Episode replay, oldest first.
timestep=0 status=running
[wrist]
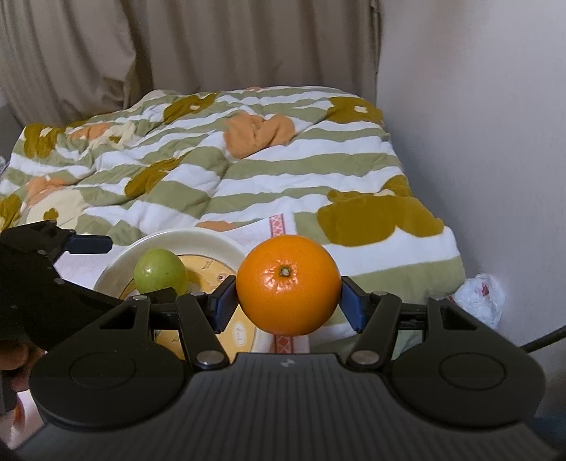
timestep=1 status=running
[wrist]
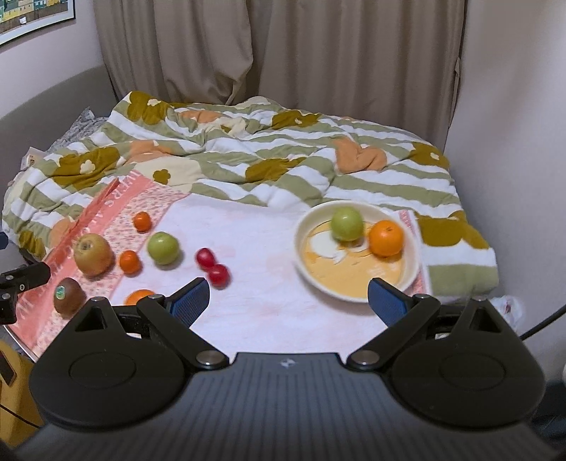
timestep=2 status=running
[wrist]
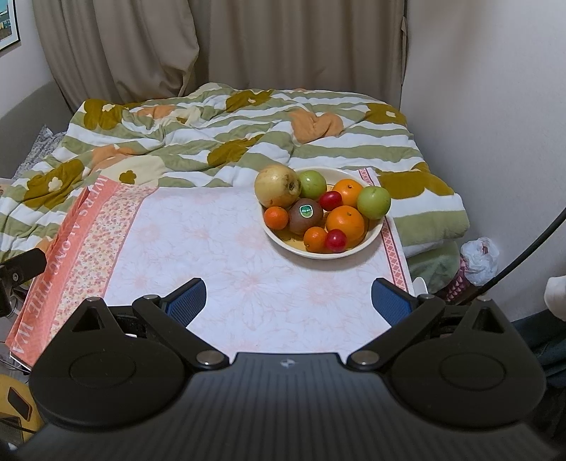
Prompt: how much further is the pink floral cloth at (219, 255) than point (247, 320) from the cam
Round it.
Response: 3 in.

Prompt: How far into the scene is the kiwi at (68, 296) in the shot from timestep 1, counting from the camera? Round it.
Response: 11 in.

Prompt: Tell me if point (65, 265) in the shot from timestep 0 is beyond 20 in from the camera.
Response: No.

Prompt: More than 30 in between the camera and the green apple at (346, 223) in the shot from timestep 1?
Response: No.

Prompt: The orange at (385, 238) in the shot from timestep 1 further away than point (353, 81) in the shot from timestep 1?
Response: No.

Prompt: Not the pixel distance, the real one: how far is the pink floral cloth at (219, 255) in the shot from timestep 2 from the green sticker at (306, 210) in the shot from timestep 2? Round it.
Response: 6 in.

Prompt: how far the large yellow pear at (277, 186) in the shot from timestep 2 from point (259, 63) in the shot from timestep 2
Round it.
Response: 49 in.

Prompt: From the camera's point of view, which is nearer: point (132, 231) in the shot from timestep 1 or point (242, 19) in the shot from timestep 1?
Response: Point (132, 231) in the shot from timestep 1.

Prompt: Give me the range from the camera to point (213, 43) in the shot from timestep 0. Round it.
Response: 39 in.

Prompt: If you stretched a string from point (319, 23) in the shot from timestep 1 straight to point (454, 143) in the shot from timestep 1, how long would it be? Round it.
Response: 36 in.

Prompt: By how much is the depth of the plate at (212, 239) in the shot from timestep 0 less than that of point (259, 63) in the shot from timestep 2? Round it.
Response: 40 in.

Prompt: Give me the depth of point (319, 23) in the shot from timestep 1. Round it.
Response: 42 in.

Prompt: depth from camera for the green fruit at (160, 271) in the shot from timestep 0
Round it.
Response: 9 in.

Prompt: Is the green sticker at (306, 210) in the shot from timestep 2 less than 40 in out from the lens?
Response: Yes.

